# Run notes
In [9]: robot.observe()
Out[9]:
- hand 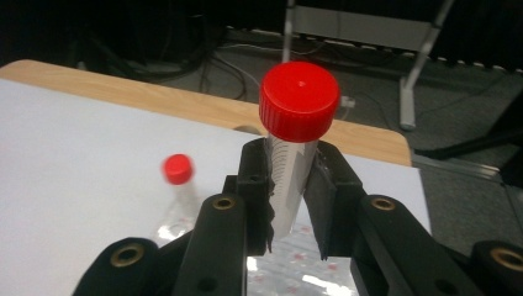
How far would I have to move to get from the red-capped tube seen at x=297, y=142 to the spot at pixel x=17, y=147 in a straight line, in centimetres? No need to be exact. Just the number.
45

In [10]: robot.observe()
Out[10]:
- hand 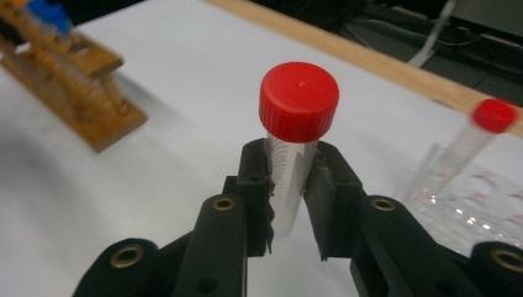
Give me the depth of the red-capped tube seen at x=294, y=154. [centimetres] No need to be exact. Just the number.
8

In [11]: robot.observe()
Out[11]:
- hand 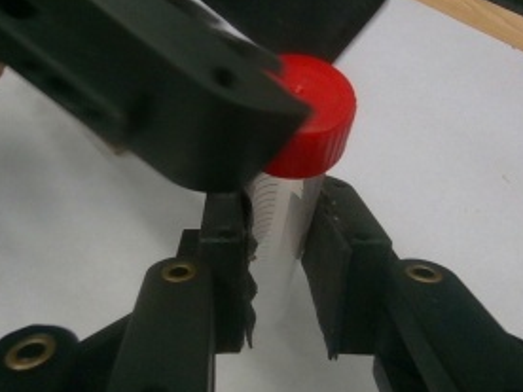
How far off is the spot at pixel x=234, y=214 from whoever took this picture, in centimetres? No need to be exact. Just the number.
8

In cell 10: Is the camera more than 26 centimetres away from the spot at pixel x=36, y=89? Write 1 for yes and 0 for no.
1

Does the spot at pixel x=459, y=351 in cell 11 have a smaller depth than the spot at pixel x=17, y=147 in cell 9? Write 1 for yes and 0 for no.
1

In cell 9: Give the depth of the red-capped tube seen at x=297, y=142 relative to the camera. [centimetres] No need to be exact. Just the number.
7

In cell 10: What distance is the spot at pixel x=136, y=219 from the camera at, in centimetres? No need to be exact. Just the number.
24

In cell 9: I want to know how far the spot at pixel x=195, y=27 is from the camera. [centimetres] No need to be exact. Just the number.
158

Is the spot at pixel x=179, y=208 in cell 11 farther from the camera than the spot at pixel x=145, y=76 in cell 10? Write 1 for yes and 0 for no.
0

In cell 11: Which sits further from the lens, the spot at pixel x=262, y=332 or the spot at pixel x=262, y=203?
spot at pixel x=262, y=332

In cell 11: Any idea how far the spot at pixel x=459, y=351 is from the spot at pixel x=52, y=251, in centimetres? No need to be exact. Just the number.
23

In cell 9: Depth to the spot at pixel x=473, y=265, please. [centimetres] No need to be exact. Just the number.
6

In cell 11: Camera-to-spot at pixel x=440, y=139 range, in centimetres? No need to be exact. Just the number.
30

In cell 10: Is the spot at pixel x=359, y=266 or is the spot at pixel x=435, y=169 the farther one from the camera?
spot at pixel x=435, y=169

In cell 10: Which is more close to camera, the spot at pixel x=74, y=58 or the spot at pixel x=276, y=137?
spot at pixel x=276, y=137

